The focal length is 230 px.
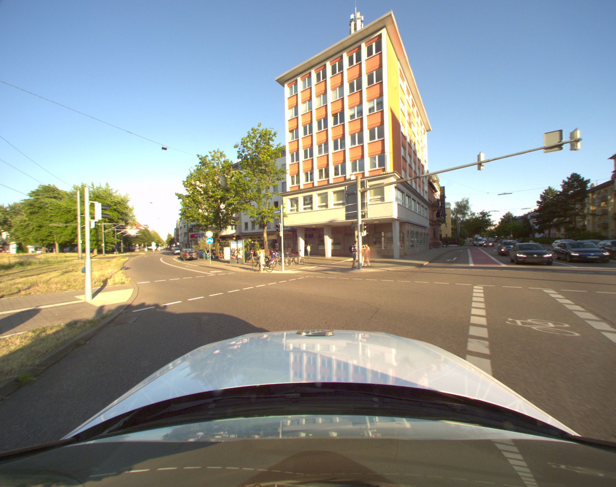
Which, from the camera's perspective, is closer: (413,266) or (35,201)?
(413,266)

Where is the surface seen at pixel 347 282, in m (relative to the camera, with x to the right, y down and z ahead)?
(1.48, 1.70, 9.81)

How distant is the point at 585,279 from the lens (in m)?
8.97

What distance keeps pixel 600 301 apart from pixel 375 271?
9569 millimetres

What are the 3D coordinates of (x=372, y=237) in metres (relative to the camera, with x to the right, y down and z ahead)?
(7.77, -0.62, 29.63)

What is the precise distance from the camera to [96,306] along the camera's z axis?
6.36 m

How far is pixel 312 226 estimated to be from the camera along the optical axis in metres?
32.1

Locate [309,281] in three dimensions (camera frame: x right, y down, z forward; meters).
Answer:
(-0.11, 1.77, 10.56)

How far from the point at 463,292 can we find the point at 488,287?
1435 millimetres

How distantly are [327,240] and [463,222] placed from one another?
57.8 meters

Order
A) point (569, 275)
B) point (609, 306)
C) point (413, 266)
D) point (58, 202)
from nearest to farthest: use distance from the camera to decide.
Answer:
1. point (609, 306)
2. point (569, 275)
3. point (413, 266)
4. point (58, 202)

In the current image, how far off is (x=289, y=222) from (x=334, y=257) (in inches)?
277

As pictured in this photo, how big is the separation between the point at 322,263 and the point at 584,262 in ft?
59.6

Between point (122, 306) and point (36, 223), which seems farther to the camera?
point (36, 223)

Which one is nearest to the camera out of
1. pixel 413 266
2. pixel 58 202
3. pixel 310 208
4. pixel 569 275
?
pixel 569 275

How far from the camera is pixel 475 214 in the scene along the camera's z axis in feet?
222

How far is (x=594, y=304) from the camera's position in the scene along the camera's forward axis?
538 centimetres

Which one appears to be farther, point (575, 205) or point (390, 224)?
point (575, 205)

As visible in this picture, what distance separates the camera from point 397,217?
75.5ft

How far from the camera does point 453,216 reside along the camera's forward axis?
73.4 m

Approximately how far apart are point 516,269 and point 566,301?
8.41m

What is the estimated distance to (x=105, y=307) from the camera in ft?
20.4

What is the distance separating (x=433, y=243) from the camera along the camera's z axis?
46906 mm
